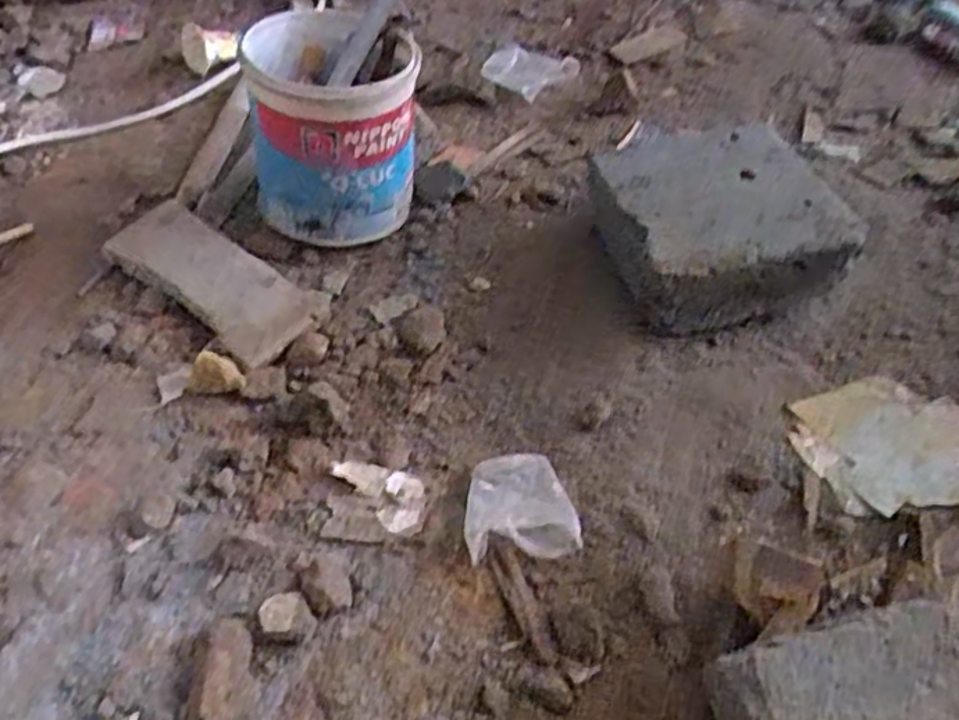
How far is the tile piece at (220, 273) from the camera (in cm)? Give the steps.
Opposite edges: (134, 220), (291, 342)
Physical size ≈ 21.2 cm
Apparent size = √((291 - 134)² + (342 - 220)²) = 199 px
Focal length ≈ 810 px
Distance = focal length · physical size / apparent size = 810 · 21.2 / 199 = 86.3 cm
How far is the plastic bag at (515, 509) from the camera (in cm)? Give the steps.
Opposite edges: (462, 529), (582, 529)
Physical size ≈ 9.5 cm
Apparent size = 582 - 462 = 120 px
Distance = focal length · physical size / apparent size = 810 · 9.5 / 120 = 64.1 cm
